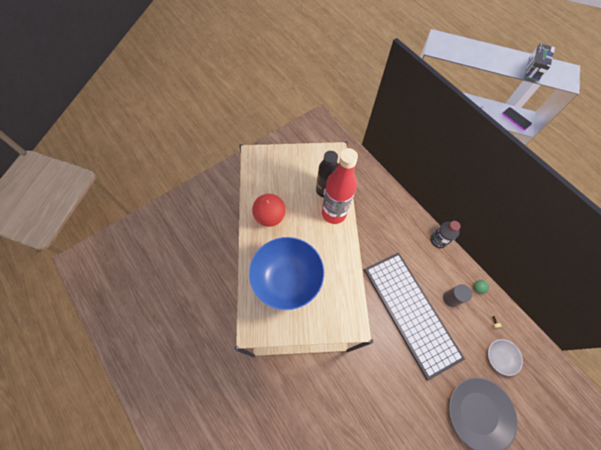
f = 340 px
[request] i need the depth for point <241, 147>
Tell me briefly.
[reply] Point <241, 147> appears at a camera distance of 34.4 inches.
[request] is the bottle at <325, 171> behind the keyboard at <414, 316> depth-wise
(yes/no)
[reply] No
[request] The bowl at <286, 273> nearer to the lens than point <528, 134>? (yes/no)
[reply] Yes
